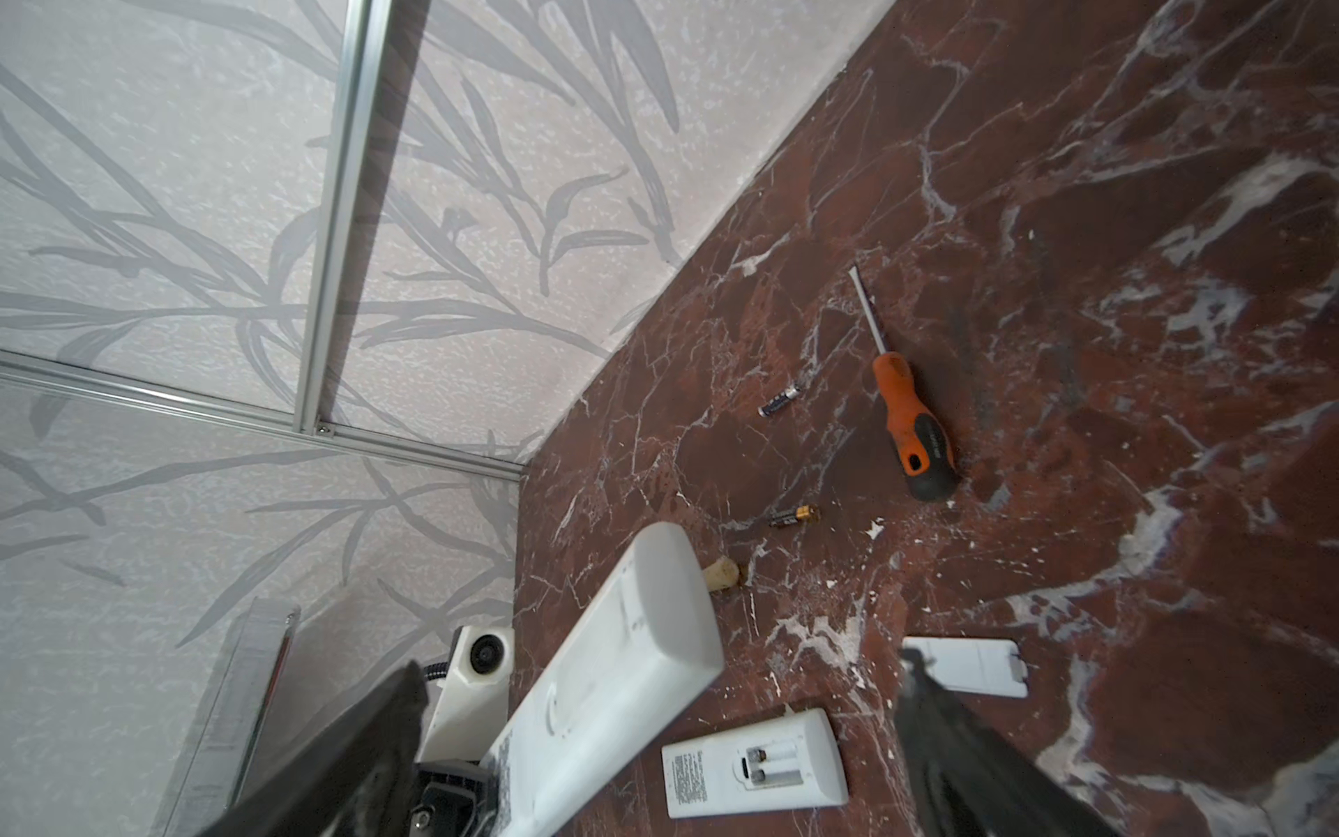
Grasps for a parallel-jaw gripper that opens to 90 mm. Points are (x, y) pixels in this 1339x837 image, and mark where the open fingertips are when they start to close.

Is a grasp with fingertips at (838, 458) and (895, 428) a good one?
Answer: No

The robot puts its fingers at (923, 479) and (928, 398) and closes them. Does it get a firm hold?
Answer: No

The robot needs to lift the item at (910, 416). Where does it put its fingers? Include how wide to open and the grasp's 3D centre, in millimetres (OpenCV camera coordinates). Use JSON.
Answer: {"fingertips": [[886, 439], [954, 405]], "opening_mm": 47, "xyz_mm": [175, 0, 309]}

